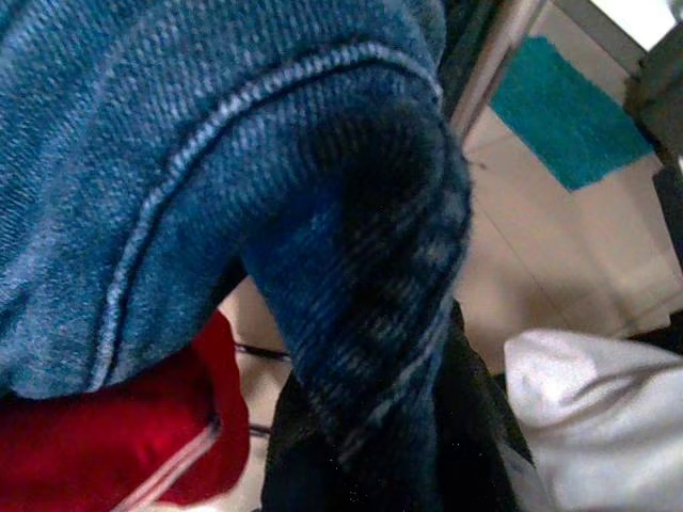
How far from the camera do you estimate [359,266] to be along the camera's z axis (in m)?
0.060

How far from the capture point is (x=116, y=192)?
0.210ft

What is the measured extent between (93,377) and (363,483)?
0.197 ft

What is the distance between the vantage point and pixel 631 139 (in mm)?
919

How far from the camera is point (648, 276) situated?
2.836ft

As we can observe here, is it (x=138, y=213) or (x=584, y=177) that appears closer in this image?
(x=138, y=213)

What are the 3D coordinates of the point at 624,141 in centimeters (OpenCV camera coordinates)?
(59.8, -23.1, 91.8)

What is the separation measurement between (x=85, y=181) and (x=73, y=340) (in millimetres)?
31

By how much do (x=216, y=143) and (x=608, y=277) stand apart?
0.976 meters

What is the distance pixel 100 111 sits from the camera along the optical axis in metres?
0.063

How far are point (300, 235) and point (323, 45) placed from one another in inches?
1.04

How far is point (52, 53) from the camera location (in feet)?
0.208

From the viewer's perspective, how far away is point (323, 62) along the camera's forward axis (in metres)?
0.061

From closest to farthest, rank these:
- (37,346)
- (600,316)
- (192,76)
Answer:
(192,76) → (37,346) → (600,316)

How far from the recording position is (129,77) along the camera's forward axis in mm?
60

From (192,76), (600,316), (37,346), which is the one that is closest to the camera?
(192,76)

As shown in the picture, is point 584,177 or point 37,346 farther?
point 584,177

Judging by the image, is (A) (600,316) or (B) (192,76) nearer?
(B) (192,76)

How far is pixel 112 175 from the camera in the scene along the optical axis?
6.4 centimetres

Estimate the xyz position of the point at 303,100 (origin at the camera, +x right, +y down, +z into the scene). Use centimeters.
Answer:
(-0.5, -2.1, 6.0)

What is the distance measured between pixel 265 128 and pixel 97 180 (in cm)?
2.7

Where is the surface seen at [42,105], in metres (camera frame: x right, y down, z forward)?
(-0.046, -0.022, 0.066)

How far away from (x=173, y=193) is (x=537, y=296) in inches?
35.15
